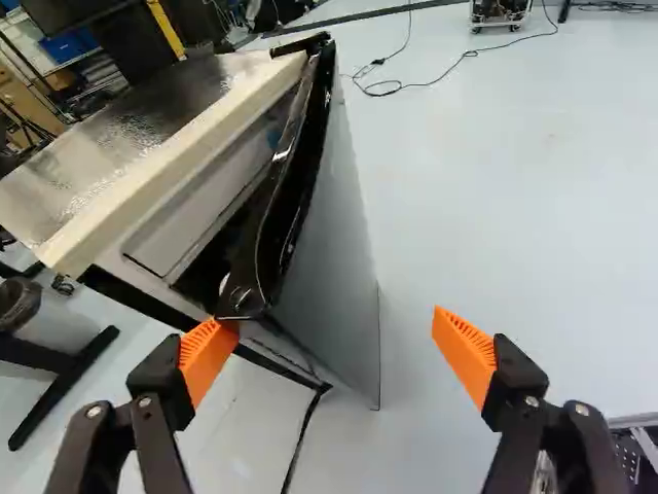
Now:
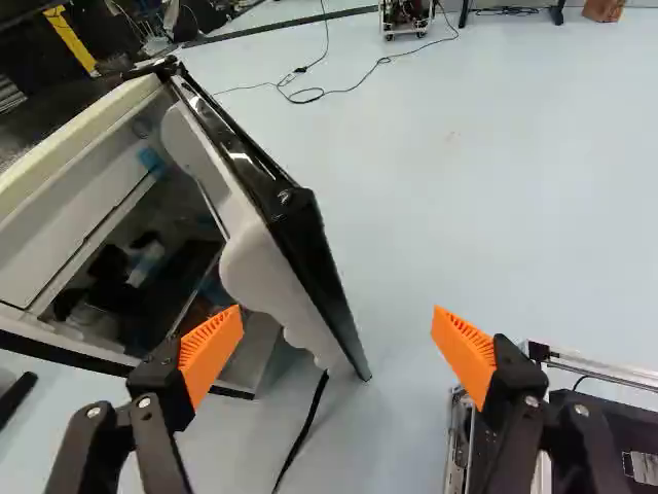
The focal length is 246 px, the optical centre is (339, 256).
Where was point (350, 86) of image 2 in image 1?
[430, 80]
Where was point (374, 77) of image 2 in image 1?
[458, 71]
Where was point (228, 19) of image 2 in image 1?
[306, 10]
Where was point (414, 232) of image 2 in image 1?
[501, 243]
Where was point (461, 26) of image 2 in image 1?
[561, 20]
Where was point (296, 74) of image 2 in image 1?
[373, 66]
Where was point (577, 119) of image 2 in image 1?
out of view
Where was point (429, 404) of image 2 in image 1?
hidden
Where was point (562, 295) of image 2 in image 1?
out of view
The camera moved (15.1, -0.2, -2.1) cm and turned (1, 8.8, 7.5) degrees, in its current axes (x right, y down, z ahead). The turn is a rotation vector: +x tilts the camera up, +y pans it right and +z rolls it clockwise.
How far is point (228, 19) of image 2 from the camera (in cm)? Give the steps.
Match in image 1: (306, 10)
Lens distortion: small
Corrected for the turn = (306, 10) rotated by (-1, -8.8, -7.5) degrees = (234, 17)
Disparity in x = 234 - 228 = 6 px, too small to triangulate
Depth ≈ 437.6 cm
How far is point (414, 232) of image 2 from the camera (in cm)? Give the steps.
Match in image 1: (501, 243)
Lens distortion: small
Corrected for the turn = (501, 243) rotated by (-1, -8.8, -7.5) degrees = (449, 231)
Disparity in x = 449 - 414 = 35 px
Pixels from centre = 449 - 339 = 110 px
Depth = (focal length * move right - pixels from centre * move ahead) / disparity = (246 * 15.1 - 110 * (-2.1)) / 35 = (3714.6 - (-231)) / 35 = 3945.6 / 35 = 112.7 cm
